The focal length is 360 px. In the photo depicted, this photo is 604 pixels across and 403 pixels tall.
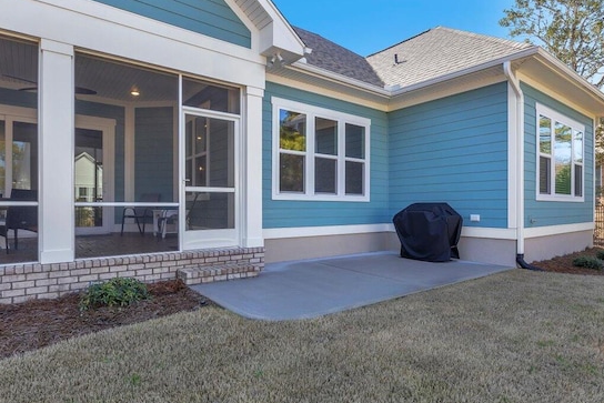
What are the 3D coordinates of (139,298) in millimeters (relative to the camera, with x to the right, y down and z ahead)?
(-1816, 1085, 4114)

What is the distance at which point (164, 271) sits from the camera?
4857 mm

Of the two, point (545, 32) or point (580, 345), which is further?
point (545, 32)

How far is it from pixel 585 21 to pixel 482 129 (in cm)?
900

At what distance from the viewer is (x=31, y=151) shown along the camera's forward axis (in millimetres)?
6545

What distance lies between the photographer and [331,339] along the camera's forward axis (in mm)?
3033

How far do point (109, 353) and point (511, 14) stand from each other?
51.2 feet

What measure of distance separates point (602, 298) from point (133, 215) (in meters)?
7.04

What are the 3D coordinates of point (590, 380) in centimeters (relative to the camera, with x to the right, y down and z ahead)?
(194, 120, 233)

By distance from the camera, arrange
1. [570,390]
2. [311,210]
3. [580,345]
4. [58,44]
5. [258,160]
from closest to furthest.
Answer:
[570,390]
[580,345]
[58,44]
[258,160]
[311,210]

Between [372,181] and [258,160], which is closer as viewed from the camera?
[258,160]

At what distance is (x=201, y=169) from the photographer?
5438mm

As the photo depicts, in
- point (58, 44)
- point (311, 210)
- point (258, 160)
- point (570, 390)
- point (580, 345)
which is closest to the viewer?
point (570, 390)

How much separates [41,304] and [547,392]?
461cm

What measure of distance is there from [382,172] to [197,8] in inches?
196

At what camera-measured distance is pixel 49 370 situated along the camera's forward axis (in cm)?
251

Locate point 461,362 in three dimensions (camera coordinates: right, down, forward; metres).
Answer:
(1.17, 1.18, 2.58)

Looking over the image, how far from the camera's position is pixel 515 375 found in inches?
94.0

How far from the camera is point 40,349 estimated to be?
2873mm

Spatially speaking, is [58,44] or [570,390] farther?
[58,44]

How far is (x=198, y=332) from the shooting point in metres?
3.19

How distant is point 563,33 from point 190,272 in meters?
14.1

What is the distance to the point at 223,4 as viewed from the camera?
5.46 m
